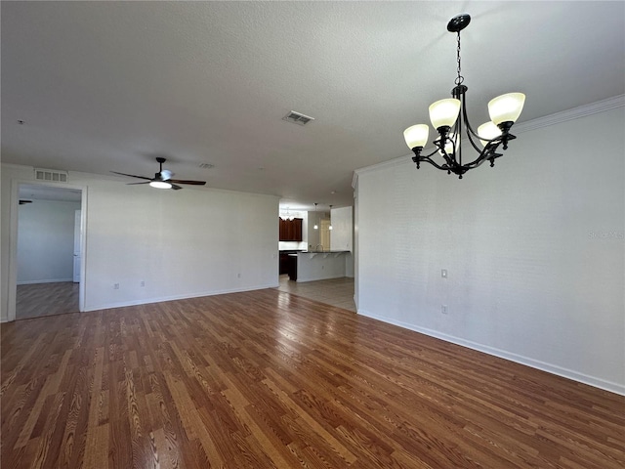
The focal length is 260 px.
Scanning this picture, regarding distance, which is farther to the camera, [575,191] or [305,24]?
[575,191]

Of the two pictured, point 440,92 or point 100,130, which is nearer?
point 440,92

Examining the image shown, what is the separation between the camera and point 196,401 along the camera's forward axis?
7.36 feet

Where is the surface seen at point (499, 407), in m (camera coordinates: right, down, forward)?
(1.57, 1.46, 2.16)

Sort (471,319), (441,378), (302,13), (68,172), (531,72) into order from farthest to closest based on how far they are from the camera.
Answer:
1. (68,172)
2. (471,319)
3. (441,378)
4. (531,72)
5. (302,13)

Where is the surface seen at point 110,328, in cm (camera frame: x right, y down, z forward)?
(-319, 149, 407)

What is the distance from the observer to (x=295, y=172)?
5020 millimetres

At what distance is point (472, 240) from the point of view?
3.39 meters

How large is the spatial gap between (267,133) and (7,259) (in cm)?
526

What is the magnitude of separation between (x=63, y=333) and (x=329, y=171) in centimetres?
499

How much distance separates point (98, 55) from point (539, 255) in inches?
174

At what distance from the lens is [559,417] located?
2057 mm

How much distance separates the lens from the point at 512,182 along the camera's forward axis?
3.05m

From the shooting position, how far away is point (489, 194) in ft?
10.6

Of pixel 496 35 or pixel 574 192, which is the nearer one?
pixel 496 35

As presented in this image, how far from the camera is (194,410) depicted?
83.4 inches

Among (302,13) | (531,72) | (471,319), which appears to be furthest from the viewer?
(471,319)

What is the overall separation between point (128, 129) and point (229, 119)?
1293mm

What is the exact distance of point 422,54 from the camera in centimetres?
183

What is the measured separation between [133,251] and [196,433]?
496 cm

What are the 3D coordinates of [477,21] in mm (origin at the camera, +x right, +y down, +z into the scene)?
(1000, -1297, 1564)

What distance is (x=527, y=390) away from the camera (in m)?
2.43

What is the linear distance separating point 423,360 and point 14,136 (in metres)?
5.72
